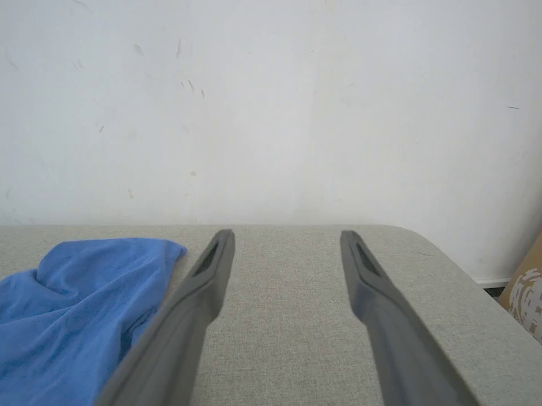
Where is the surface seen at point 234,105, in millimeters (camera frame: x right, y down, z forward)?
(-66, -177, 511)

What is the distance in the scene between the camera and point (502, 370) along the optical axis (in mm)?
256

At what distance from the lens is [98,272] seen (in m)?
0.309

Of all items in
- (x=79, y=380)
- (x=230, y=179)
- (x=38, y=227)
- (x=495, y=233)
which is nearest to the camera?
(x=79, y=380)

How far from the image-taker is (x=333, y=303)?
0.320m

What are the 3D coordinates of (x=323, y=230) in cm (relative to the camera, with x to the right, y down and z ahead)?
(9.4, 4.9, 49.2)

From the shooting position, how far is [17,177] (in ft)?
1.786

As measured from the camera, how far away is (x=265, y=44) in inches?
18.36

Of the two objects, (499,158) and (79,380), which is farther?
(499,158)

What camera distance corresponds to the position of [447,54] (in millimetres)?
486

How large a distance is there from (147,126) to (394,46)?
0.468 m

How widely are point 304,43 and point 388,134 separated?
0.242 m

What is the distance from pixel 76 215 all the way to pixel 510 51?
3.024ft

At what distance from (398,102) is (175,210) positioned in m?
0.507

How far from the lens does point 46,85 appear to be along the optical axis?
473 millimetres

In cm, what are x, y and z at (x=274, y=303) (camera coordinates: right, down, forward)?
(0.4, 11.3, 31.3)

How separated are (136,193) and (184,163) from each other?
0.390 feet

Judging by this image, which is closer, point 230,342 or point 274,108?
point 230,342

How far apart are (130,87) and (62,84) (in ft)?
0.361

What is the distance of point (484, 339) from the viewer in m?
0.291

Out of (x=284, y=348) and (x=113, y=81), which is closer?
(x=284, y=348)

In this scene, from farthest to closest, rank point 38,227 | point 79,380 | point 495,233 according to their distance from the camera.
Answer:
point 495,233 > point 38,227 > point 79,380

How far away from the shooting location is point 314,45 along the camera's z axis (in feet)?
1.545
